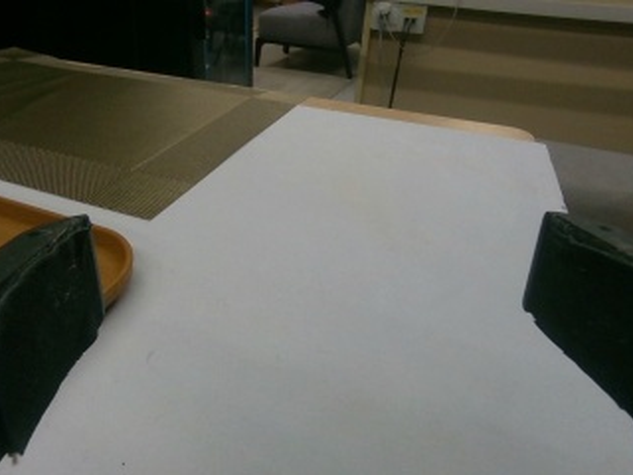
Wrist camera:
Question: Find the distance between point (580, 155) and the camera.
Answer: 226.3 cm

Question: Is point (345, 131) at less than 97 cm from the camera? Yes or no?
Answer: Yes

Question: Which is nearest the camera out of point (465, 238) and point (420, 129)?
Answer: Point (465, 238)

